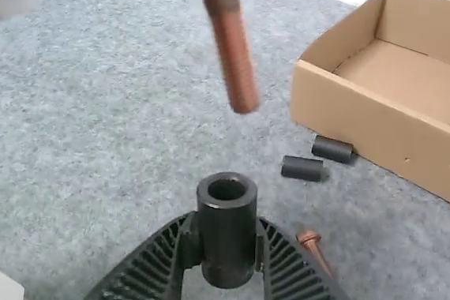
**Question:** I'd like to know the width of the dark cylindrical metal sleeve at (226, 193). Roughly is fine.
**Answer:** 19 millimeters

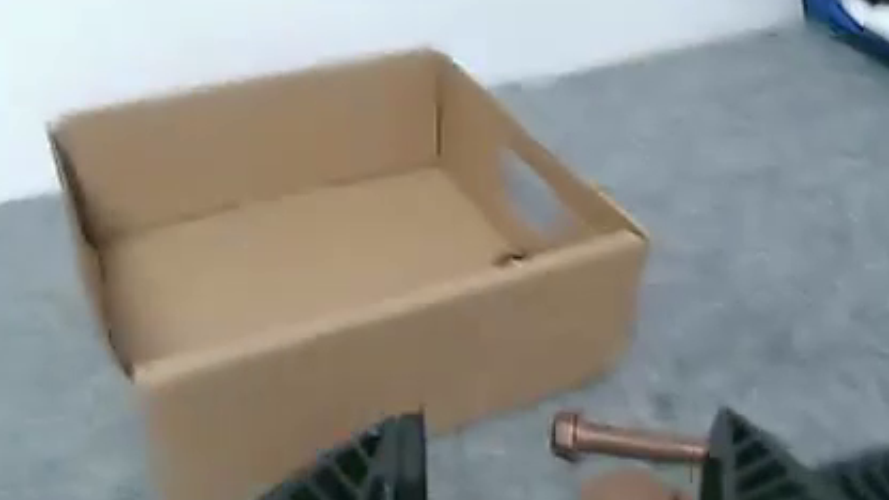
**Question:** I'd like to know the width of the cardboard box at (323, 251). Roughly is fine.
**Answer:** 206 millimeters

